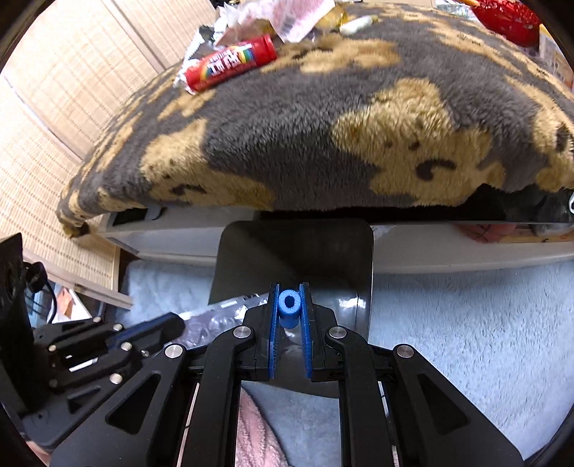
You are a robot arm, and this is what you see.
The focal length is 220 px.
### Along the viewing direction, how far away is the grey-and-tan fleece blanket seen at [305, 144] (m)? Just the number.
0.119

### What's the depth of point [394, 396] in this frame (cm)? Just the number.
5.4

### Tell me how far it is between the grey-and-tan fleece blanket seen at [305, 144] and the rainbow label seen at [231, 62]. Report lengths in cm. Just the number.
12.8

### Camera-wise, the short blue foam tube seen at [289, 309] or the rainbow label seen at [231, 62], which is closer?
short blue foam tube

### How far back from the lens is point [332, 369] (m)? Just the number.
0.066

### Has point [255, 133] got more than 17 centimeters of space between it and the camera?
no

